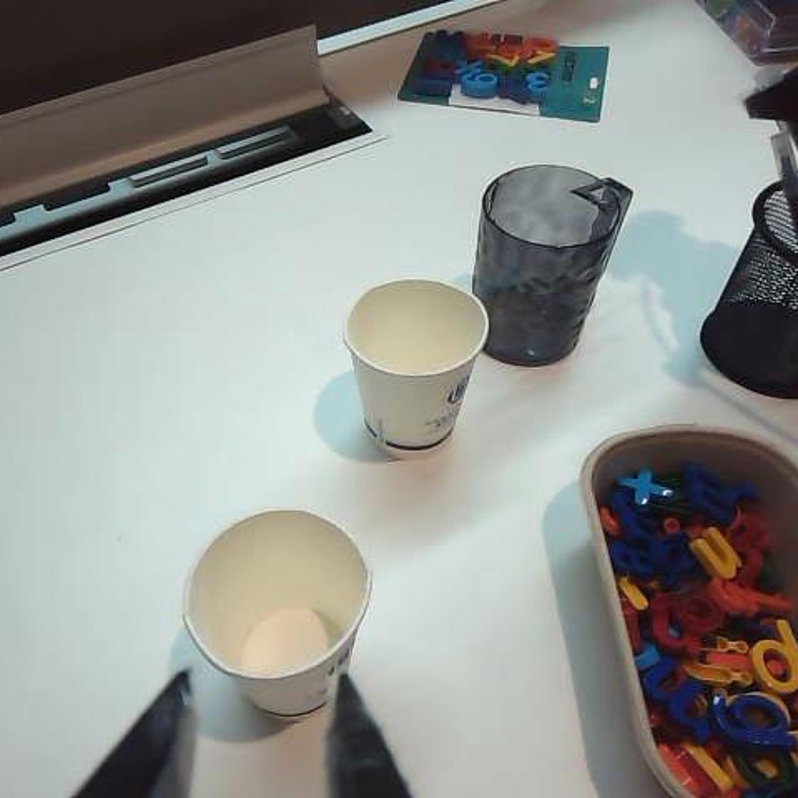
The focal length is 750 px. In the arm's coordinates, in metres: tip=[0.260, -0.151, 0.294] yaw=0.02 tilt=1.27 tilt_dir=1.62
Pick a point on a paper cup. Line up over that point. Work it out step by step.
Paper cup: pixel (276, 610)
Spot straight below the gripper: below the picture
Offset right in the picture ≈ -0.043 m
Offset up in the picture ≈ 0.145 m
Picture right, in the arm's axes = (cos(yaw), sin(yaw)) = (cos(0.02), sin(0.02)) = (1.000, 0.020)
Picture up, in the arm's axes = (-sin(yaw), cos(yaw)) = (-0.020, 1.000)
Move = offset right · picture right + offset up · picture up = -0.043 · (1.000, 0.020) + 0.145 · (-0.020, 1.000) = (-0.046, 0.144) m
New position = tip + move = (0.260, -0.151) + (-0.046, 0.144) = (0.214, -0.007) m
Distance to move = √((-0.046)² + 0.144²) = 0.151 m
Lined up to begin with (within 0.02 m)? 0.151 ≥ 0.02, so no
